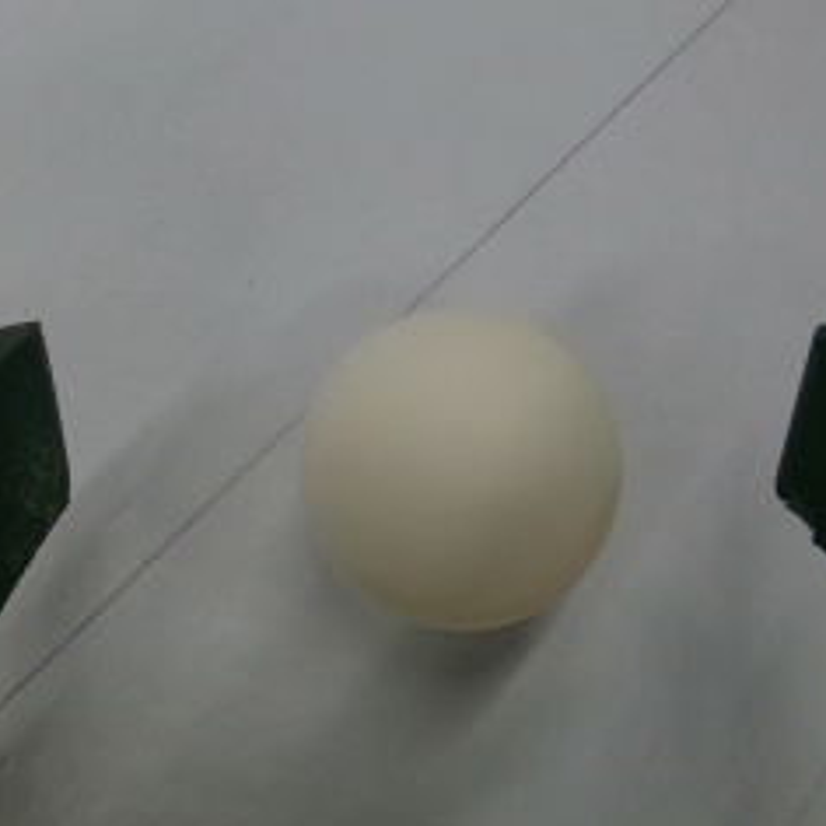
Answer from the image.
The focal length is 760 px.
The distance from the camera to the white ball comes out to 81 mm.
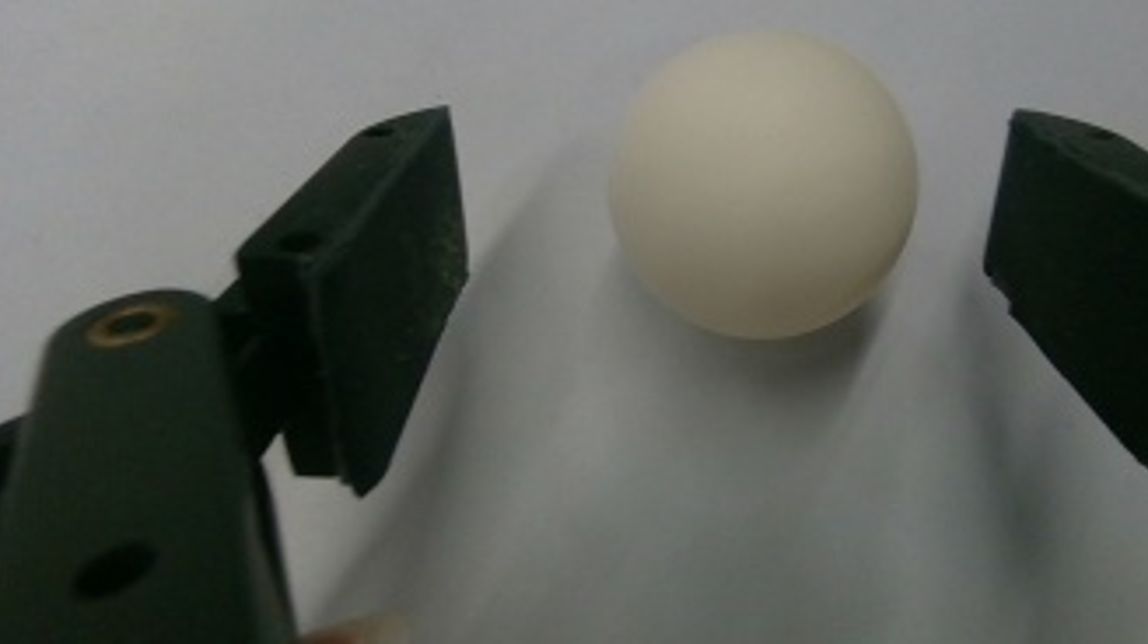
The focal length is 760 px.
The distance from the camera to the cream-white ball comes out to 83 mm.
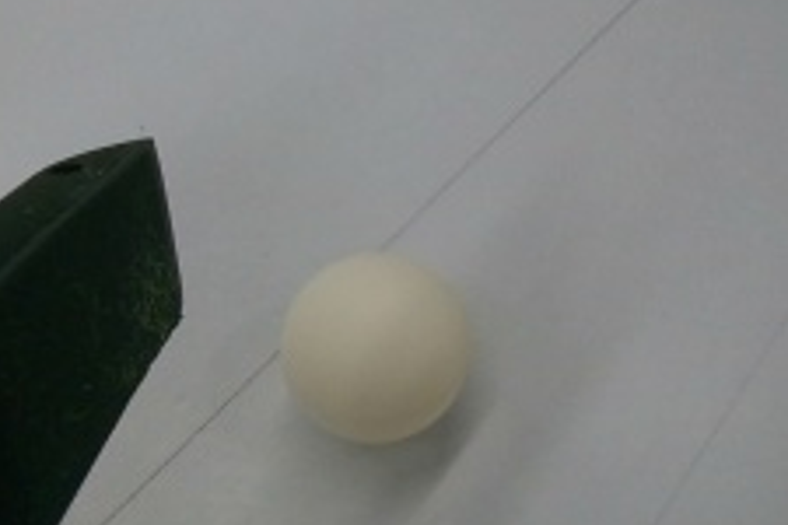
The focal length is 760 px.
The distance from the camera to the ball comes out to 148 mm.
